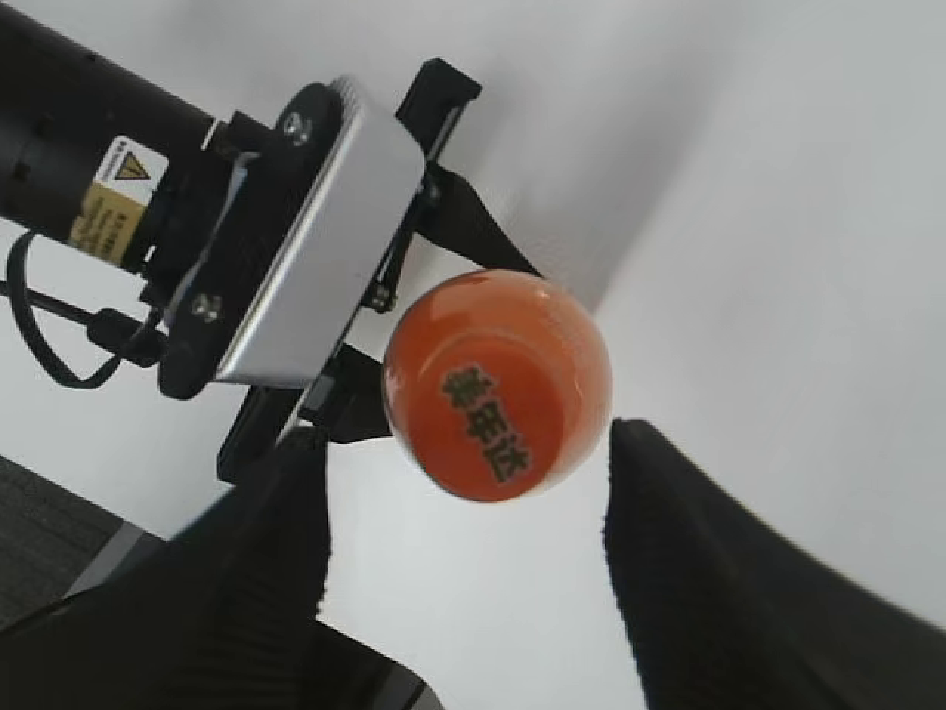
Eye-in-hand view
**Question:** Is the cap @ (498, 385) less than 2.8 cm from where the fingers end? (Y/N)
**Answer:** Y

